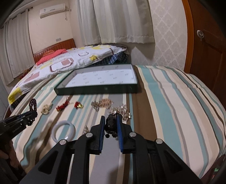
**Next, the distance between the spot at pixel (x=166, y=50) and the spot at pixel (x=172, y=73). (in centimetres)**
It comes to 45 centimetres.

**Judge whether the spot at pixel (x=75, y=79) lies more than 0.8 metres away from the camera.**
No.

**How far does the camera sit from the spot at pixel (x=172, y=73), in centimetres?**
The spot at pixel (x=172, y=73) sits about 36 centimetres away.

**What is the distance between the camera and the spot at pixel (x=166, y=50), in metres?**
0.61 metres, roughly.

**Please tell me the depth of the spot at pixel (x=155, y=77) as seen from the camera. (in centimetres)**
Somewhere near 34 centimetres.

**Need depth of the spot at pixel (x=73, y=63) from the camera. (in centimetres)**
Somewhere near 74 centimetres.

